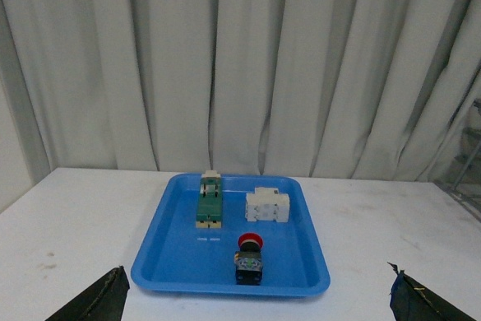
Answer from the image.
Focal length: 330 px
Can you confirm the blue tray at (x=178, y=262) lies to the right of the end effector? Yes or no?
No.
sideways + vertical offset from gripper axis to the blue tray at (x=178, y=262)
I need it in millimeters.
Left 79 millimeters; down 254 millimeters.
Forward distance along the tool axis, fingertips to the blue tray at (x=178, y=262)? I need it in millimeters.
About 301 millimeters.
